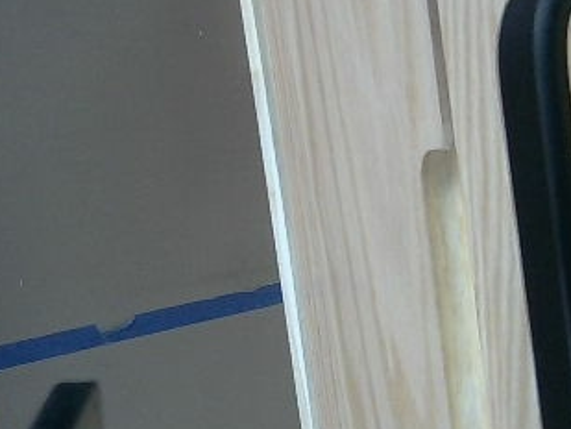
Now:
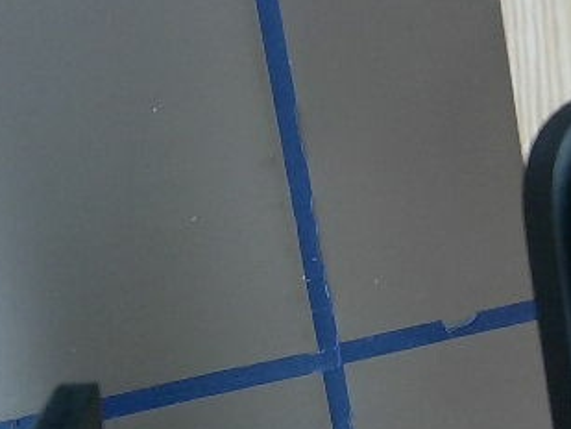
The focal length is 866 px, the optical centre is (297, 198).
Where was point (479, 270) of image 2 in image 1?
[137, 272]
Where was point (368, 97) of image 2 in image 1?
[12, 84]
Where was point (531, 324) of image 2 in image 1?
[193, 329]
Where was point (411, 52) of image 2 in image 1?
[61, 39]
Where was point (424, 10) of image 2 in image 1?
out of view
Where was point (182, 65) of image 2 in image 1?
out of view
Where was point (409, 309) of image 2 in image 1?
[58, 314]
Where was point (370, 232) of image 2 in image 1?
[14, 230]
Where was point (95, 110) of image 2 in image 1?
out of view
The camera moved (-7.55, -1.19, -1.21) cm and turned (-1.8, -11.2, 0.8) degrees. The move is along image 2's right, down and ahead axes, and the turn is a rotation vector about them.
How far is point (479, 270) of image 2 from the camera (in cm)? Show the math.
Match in image 1: (137, 272)
Lens distortion: small
Without the rotation = (137, 272) rotated by (1.8, 11.2, -0.8) degrees = (309, 245)
Disparity in x = 309 - 479 = -170 px
Pixels from centre = 309 - 297 = 12 px
Depth = (focal length * move right - pixels from centre * move ahead) / disparity = (866 * (-7.55) - 12 * (-1.21)) / (-170) = (-6538.3 - (-14.52)) / (-170) = -6523.78 / (-170) = 38.4 cm
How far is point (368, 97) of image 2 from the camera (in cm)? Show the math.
Match in image 1: (12, 84)
Lens distortion: small
Without the rotation = (12, 84) rotated by (1.8, 11.2, -0.8) degrees = (188, 64)
Disparity in x = 188 - 368 = -180 px
Pixels from centre = 188 - 297 = -109 px
Depth = (focal length * move right - pixels from centre * move ahead) / disparity = (866 * (-7.55) - (-109) * (-1.21)) / (-180) = (-6538.3 - 131.89) / (-180) = -6670.19 / (-180) = 37.1 cm
